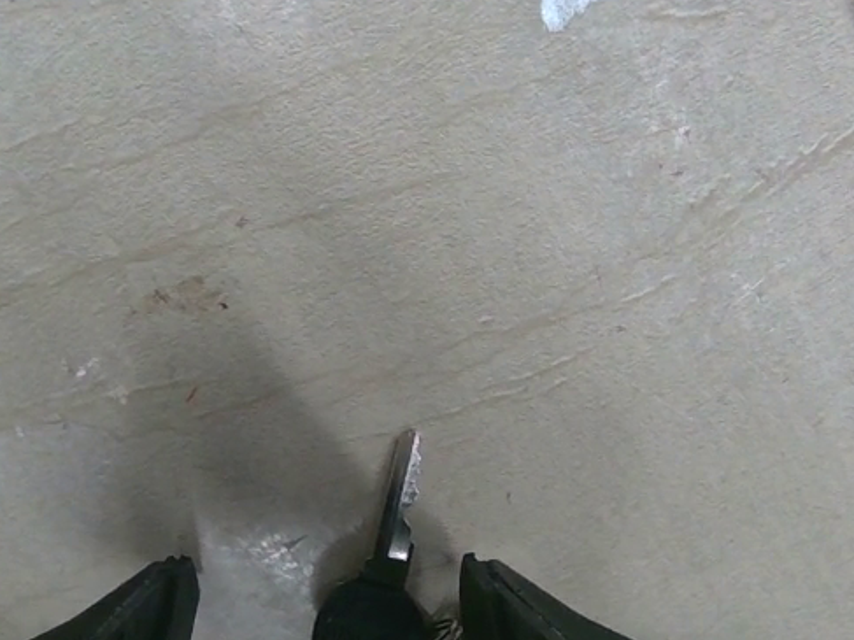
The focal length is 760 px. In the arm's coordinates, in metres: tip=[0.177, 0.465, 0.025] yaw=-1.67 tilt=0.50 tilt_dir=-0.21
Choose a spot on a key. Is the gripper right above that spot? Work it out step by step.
Key: pixel (397, 512)
Spot straight below the gripper: (326, 531)
Error right in the image ≈ 0.015 m
Error up in the image ≈ 0.004 m
Image right, in the arm's axes = (cos(yaw), sin(yaw)) = (cos(-1.67), sin(-1.67)) = (-0.099, -0.995)
Image up, in the arm's axes = (-sin(yaw), cos(yaw)) = (0.995, -0.099)
Move = error right × image right + error up × image up = 0.015 × (-0.099, -0.995) + 0.004 × (0.995, -0.099) = (0.002, -0.015) m
Goal = tip + move = (0.177, 0.465) + (0.002, -0.015) = (0.179, 0.450) m
Length of the move = √(0.002² + (-0.015)²) = 0.015 m
Lined up (within 0.02 m)? 0.015 < 0.02, so yes
